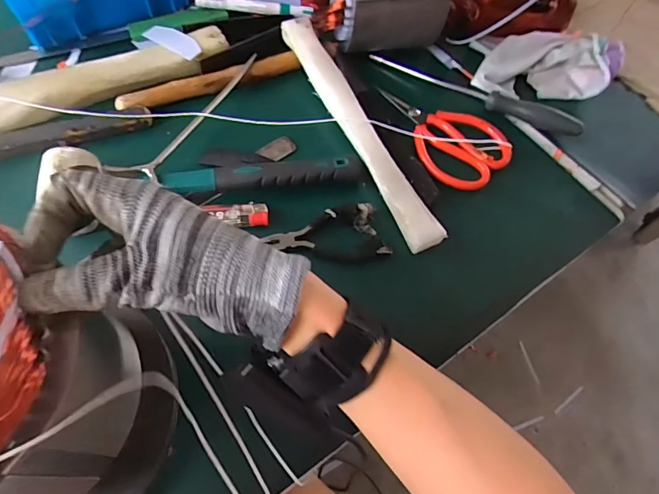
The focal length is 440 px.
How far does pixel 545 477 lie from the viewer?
24.5 centimetres

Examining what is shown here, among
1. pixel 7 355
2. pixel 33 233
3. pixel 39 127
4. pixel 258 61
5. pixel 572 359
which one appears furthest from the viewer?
pixel 572 359

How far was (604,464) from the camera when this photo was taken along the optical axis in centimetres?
102.8

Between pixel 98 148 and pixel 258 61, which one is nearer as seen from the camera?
pixel 98 148

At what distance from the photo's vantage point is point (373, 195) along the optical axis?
430 mm

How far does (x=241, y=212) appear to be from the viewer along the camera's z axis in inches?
15.95

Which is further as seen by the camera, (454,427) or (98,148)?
(98,148)

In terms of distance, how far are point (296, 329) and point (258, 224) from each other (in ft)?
0.628

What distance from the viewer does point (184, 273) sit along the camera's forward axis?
0.693ft

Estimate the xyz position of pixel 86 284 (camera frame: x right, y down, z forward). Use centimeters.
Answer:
(-11.5, 1.8, 20.7)

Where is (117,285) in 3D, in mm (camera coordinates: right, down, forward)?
(-102, 19, 209)

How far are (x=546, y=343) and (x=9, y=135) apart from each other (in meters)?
1.143

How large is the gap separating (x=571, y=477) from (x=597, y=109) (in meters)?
0.994

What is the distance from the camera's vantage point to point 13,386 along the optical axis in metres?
0.186

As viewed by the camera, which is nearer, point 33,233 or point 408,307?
point 33,233

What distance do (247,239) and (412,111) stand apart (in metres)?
0.315

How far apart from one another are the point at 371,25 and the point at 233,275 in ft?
1.166

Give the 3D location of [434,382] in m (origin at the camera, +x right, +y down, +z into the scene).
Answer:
(0.058, 0.076, 0.244)

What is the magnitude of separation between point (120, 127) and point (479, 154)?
0.367 meters

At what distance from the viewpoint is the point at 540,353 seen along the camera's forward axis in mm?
1100

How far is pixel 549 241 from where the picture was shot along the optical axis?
422 mm

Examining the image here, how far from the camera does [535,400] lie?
1.023m

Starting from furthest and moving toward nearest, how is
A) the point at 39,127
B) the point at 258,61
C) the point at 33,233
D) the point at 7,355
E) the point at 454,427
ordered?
1. the point at 258,61
2. the point at 39,127
3. the point at 454,427
4. the point at 33,233
5. the point at 7,355
